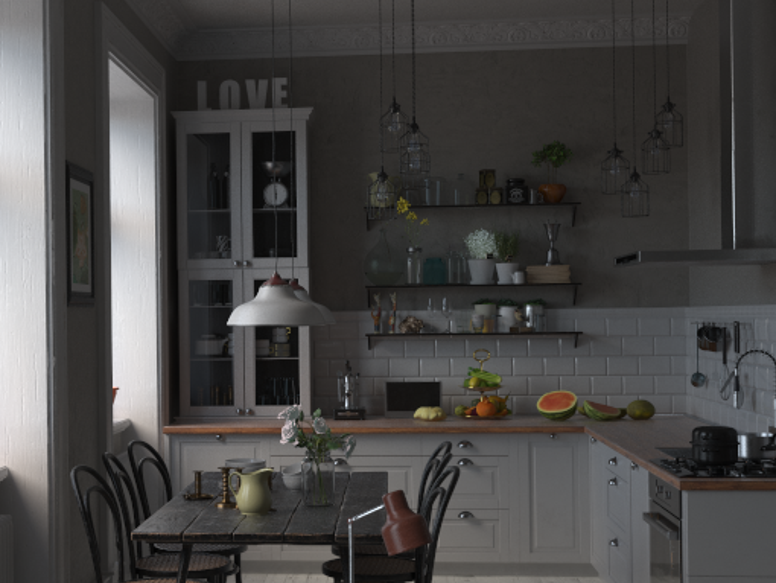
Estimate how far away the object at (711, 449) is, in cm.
526.7
